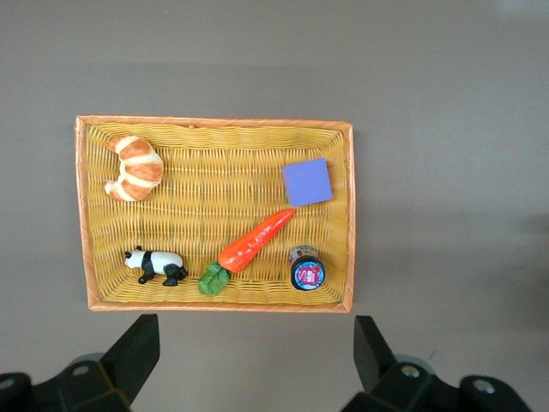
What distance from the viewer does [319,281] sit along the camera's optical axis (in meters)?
0.468

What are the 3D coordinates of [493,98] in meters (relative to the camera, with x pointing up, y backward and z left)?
(0.183, -0.542, -0.356)

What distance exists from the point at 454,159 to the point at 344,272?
0.268 meters

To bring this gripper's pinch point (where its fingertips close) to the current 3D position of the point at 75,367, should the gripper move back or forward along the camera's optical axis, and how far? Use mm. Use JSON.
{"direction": "back", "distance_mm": 58}

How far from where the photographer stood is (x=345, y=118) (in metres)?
0.537

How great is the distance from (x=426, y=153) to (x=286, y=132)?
241 millimetres

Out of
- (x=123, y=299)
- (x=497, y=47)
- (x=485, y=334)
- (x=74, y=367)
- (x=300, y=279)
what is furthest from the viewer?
(x=485, y=334)

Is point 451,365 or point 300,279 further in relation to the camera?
point 451,365

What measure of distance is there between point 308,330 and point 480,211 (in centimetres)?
35.6

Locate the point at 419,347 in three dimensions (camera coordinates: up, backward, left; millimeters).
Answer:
(-240, -577, -250)

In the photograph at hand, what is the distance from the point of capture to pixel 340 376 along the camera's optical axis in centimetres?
57.7

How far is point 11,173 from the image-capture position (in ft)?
1.721

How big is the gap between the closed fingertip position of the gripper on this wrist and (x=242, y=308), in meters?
0.337

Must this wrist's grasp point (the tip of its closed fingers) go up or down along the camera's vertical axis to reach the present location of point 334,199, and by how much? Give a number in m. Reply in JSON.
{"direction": "up", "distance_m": 0.078}

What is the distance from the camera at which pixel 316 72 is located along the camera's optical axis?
52.8 centimetres

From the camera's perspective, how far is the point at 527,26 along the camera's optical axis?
534 millimetres

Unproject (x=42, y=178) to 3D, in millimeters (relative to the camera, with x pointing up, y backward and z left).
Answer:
(49, -527, 376)

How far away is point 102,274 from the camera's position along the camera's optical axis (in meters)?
0.501

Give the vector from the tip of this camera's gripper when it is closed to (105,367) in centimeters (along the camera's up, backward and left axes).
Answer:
(0.8, 5.1, 4.9)

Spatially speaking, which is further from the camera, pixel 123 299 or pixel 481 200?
pixel 481 200

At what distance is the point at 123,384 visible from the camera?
0.118 meters

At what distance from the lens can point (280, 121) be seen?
18.52 inches

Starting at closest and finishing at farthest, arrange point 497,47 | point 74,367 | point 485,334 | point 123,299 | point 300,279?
point 74,367
point 300,279
point 123,299
point 497,47
point 485,334

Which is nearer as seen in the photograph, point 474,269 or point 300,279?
point 300,279

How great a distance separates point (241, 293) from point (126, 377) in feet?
1.351

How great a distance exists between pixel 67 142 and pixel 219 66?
0.269 meters
